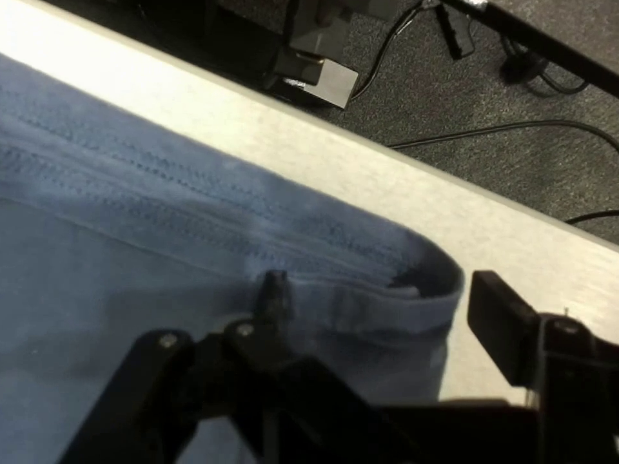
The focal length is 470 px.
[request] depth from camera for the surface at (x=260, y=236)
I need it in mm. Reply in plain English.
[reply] The camera is separated from the surface at (x=260, y=236) by 171 millimeters.
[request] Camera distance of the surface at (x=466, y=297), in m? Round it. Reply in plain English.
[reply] The surface at (x=466, y=297) appears at a camera distance of 0.19 meters.
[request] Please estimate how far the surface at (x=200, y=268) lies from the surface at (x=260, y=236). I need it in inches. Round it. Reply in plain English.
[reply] The distance from the surface at (x=200, y=268) to the surface at (x=260, y=236) is 1 inch.
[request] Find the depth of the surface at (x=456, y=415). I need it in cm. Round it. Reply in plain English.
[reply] The surface at (x=456, y=415) appears at a camera distance of 9 centimeters.
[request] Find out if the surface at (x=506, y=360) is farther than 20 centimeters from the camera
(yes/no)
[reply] No
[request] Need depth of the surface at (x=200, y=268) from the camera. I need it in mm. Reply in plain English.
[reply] The estimated depth of the surface at (x=200, y=268) from the camera is 170 millimeters.
